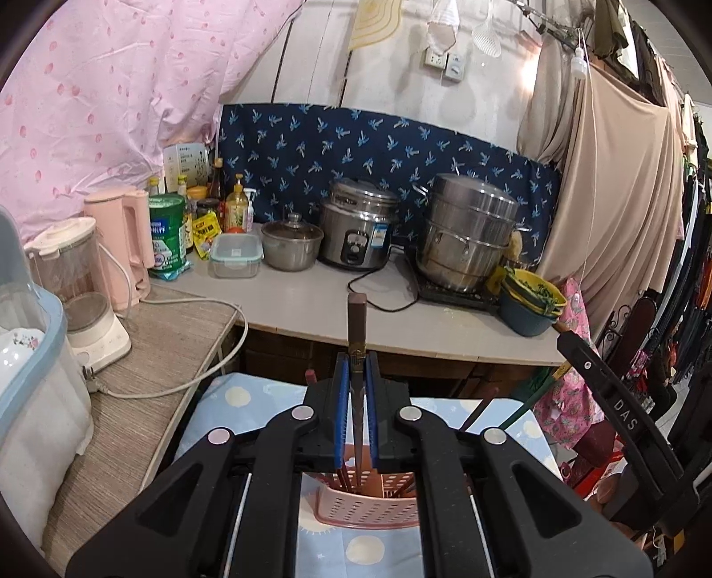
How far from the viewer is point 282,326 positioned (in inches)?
22.49

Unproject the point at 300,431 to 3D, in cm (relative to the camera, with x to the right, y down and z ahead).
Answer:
(-1.6, 4.1, 7.0)

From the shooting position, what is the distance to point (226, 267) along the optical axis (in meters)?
0.655

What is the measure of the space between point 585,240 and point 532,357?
70.3cm

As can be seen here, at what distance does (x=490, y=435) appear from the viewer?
2.43 inches

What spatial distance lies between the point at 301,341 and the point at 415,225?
2.172 ft

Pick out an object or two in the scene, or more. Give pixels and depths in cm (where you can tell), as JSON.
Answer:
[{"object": "light blue patterned cloth", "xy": [249, 400], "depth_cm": 42.4}, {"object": "brown chopstick", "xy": [357, 329]}, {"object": "pink perforated utensil holder", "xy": [370, 507], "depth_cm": 21.8}]

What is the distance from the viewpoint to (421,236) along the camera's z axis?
2.742ft

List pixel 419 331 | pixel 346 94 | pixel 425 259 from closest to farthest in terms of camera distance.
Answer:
1. pixel 419 331
2. pixel 425 259
3. pixel 346 94

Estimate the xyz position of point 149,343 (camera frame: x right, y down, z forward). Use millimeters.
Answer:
(-376, 101, 385)

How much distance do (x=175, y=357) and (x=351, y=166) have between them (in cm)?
86.4

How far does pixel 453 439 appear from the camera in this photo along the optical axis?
6.3 cm

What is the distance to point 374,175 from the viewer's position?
97.3cm

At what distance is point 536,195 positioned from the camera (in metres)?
0.911

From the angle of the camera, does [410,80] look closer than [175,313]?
No

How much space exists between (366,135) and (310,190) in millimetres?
306

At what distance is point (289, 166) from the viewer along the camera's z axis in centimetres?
97.6

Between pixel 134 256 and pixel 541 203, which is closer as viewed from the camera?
pixel 134 256
